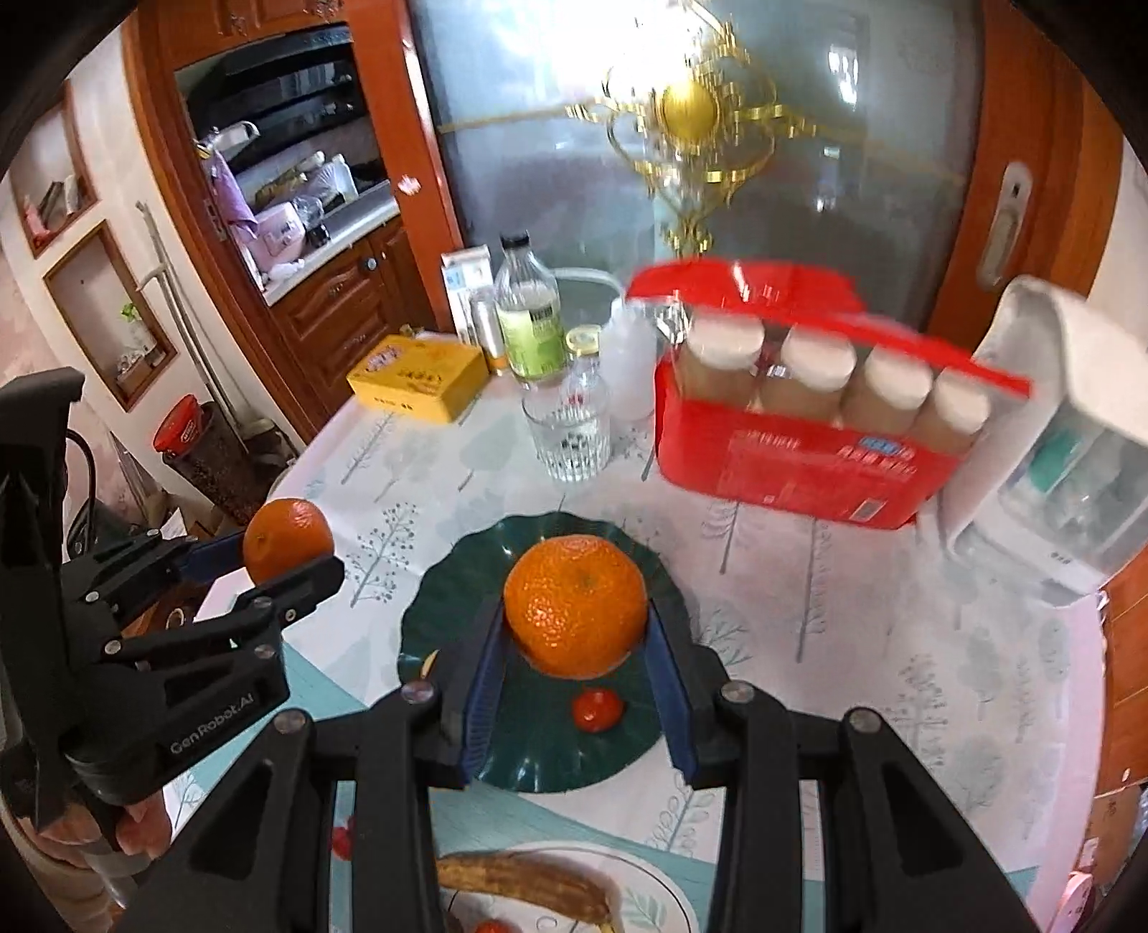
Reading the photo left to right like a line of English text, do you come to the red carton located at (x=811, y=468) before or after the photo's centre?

after

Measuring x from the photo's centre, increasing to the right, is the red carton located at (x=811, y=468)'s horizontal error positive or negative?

positive

